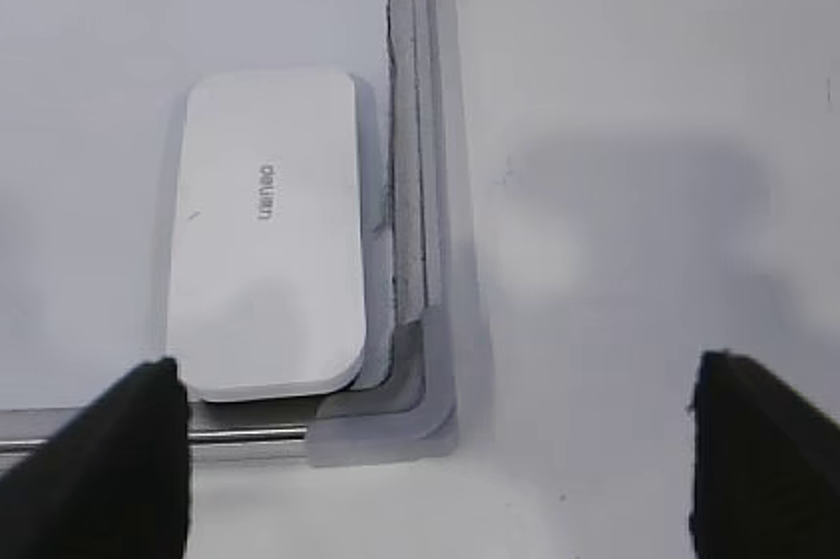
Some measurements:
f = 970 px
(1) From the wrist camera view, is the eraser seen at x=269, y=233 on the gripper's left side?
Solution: yes
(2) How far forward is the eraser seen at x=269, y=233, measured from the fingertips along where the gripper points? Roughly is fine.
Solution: I'd say 8 in.
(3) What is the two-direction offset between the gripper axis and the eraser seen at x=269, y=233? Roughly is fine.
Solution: Shift 2 in to the left and 3 in down.
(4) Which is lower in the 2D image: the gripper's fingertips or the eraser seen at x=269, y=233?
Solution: The gripper's fingertips are lower in the 2D image.
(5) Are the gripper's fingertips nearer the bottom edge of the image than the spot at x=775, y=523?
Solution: No.
